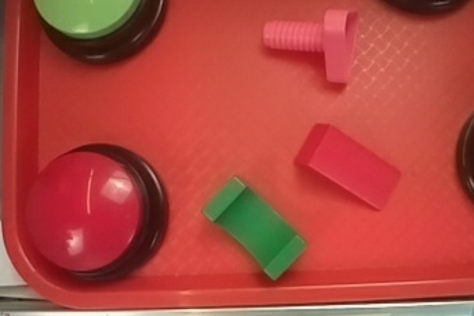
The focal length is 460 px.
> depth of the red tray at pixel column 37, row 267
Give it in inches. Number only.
11.3
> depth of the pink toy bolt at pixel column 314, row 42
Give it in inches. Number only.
11.3
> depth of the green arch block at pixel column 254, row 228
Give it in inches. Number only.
11.3
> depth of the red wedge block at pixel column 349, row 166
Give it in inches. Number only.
11.5
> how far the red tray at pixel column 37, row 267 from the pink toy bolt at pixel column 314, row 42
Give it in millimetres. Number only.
229
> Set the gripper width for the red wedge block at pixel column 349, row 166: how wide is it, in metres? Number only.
0.031
